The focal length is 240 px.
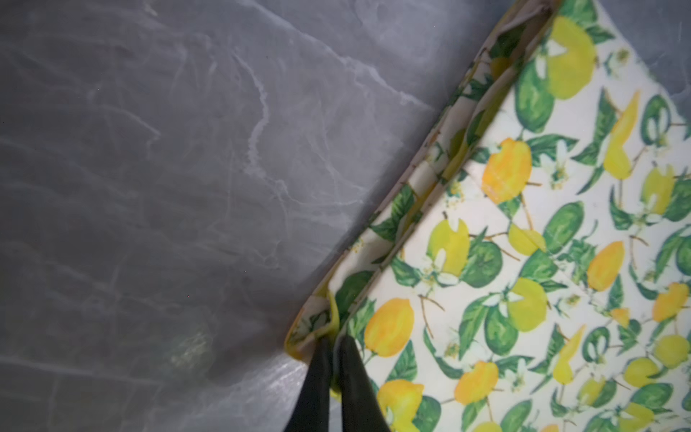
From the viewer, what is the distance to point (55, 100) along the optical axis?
0.08m

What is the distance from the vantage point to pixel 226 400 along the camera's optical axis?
3.86 inches

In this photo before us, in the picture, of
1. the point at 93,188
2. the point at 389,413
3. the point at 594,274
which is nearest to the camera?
the point at 93,188

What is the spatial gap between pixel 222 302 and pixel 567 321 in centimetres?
16.9

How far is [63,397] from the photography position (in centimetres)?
8.4

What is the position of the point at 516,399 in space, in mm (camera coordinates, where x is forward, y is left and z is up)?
(127, -95, -92)

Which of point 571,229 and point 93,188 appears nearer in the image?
point 93,188

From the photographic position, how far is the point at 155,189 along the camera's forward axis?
0.09m

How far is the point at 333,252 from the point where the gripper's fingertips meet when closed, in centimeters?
3.6

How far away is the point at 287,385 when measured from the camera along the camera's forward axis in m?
0.10

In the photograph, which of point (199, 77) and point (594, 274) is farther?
point (594, 274)

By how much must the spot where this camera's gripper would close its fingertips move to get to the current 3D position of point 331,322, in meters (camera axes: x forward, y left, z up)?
(0.003, 0.001, 0.009)

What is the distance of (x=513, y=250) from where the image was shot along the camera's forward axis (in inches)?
4.27

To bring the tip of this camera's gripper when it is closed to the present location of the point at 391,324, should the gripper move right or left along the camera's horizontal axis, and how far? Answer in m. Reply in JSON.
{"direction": "right", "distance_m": 0.023}

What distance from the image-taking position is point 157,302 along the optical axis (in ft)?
0.29

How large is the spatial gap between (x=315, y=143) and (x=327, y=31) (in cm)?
4.1

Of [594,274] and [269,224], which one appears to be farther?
[594,274]

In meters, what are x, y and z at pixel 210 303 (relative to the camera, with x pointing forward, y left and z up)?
(0.093, 0.049, -0.033)

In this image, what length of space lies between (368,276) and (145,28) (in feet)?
0.38

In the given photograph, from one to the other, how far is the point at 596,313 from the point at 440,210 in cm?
11.7

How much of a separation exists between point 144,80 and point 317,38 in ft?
0.21

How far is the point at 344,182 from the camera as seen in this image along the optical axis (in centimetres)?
10.2

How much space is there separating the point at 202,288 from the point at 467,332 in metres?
0.12

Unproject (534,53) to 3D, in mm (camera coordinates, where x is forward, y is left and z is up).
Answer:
(89, -74, 55)

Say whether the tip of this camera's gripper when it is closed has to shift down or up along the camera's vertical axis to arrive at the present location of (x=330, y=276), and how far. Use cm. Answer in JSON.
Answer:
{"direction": "up", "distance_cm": 2.5}

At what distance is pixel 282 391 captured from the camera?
104 mm

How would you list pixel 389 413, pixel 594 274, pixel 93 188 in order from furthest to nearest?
pixel 594 274, pixel 389 413, pixel 93 188
